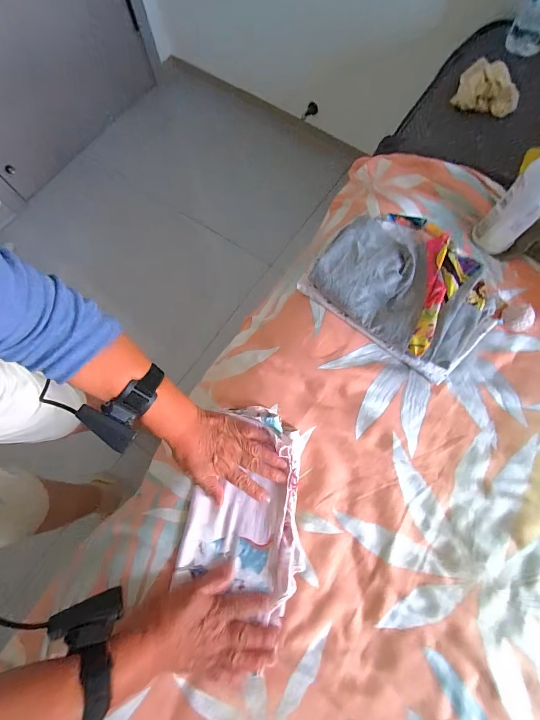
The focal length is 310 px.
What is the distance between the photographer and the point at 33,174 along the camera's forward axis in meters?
1.12

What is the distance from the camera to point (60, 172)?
1.11m

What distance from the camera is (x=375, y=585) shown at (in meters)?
0.41

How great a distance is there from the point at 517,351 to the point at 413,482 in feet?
0.86

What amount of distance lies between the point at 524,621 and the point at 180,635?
421 millimetres

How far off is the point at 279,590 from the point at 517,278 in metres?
0.59

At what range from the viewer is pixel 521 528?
0.42m

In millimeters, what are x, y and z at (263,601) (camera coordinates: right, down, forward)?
(-8, 309, 402)

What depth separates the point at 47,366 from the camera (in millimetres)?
310

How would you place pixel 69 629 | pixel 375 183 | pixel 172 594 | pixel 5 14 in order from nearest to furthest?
pixel 69 629
pixel 172 594
pixel 375 183
pixel 5 14

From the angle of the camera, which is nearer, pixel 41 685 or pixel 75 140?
pixel 41 685

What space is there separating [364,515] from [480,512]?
0.16 meters

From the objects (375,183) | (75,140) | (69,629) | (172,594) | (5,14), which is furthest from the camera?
(75,140)

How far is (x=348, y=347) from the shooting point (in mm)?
482

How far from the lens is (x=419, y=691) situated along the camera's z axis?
37.8 centimetres

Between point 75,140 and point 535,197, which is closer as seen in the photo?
point 535,197

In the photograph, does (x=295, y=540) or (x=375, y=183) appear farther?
(x=375, y=183)

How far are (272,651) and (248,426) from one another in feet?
0.90

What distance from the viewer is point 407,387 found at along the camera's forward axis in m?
0.47

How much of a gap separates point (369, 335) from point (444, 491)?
0.801 feet

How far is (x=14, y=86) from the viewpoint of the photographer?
84.1 cm

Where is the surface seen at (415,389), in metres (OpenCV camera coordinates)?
(0.218, 0.044, 0.472)

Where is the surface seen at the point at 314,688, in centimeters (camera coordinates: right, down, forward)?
(5.4, 40.2, 38.3)
